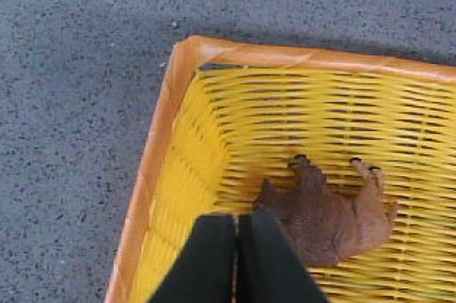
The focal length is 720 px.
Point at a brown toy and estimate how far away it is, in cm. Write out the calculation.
Location: (329, 226)
Edges: (303, 155), (347, 256)
Span in pixels = √((347 - 303)² + (256 - 155)²) = 110 px
Actual span ≈ 6.2 cm
Distance from the camera = focal length · actual span / span in pixels = 720 · 6.2 / 110 = 40.6 cm
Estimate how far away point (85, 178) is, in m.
0.441
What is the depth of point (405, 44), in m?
0.497
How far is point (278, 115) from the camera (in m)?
0.426
